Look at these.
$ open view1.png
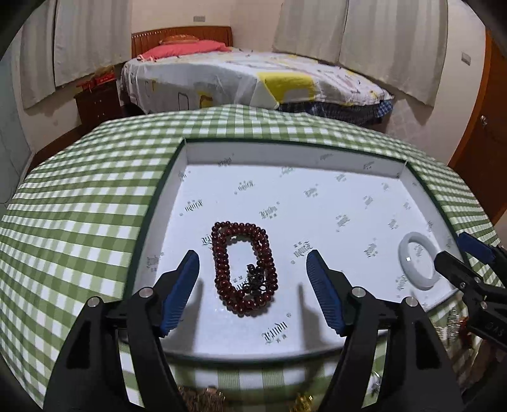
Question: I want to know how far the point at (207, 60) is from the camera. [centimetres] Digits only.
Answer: 58

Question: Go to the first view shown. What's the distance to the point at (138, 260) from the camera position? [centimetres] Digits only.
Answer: 11

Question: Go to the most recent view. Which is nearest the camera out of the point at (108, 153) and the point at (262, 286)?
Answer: point at (262, 286)

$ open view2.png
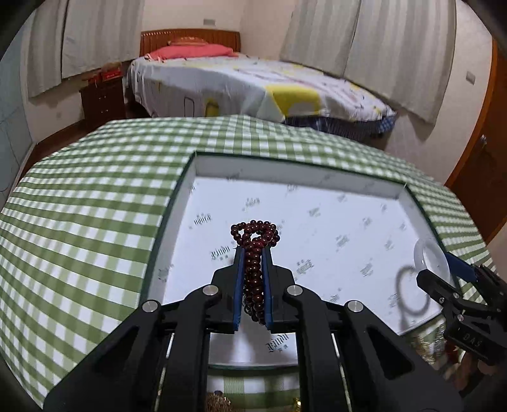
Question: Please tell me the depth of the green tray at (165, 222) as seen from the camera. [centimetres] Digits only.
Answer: 14

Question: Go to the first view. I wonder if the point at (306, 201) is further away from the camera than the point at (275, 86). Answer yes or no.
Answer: no

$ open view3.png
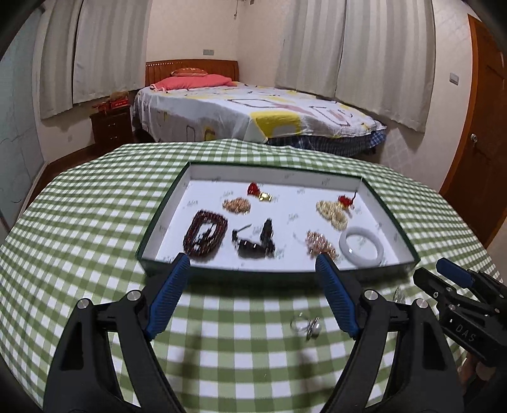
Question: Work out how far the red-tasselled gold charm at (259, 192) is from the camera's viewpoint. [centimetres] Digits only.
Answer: 30

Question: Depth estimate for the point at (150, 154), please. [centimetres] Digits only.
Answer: 40

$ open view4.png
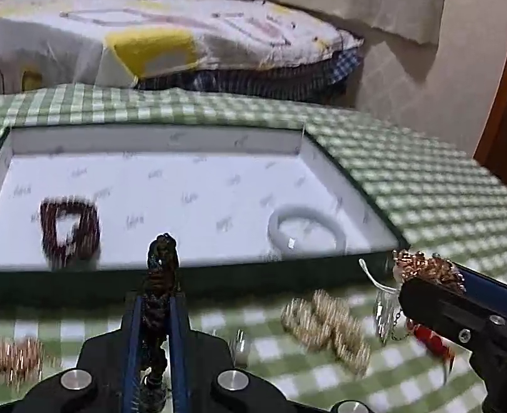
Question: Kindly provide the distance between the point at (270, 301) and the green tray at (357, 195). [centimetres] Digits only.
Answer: 15

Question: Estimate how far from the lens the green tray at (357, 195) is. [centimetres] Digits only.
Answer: 35

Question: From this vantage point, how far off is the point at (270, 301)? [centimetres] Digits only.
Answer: 26

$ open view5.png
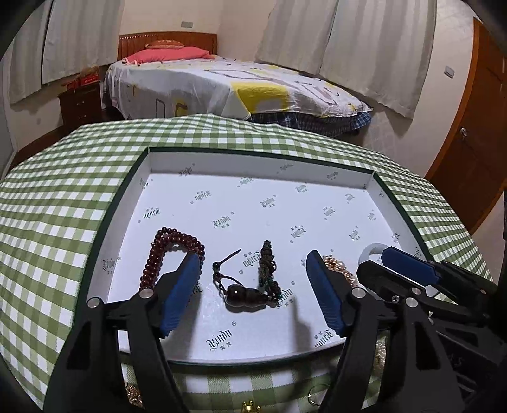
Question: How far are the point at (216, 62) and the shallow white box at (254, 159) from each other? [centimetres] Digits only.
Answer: 131

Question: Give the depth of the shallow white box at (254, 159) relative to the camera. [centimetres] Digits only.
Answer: 23

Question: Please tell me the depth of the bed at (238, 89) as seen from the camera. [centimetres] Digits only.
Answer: 41

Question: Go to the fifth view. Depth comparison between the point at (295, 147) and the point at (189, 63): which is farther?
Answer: point at (189, 63)

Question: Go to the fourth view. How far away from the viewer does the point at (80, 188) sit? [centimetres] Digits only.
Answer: 31

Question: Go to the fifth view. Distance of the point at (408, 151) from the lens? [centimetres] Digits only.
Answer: 118

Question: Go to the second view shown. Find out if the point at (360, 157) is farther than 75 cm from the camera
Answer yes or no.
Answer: no

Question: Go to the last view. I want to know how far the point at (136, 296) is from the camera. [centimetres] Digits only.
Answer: 7

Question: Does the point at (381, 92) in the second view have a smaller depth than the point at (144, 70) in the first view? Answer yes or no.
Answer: no

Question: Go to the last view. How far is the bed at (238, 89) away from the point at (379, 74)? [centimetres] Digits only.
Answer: 137

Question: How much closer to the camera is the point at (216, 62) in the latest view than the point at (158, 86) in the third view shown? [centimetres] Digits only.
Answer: 48

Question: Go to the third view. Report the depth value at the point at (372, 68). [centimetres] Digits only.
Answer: 108

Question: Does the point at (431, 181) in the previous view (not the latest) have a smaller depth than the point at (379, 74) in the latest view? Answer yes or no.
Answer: yes

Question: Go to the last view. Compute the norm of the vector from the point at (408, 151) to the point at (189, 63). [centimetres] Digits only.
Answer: 183

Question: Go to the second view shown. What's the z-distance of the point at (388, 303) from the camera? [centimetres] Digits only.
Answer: 14

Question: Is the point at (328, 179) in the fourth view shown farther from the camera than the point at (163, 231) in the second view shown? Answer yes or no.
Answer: yes

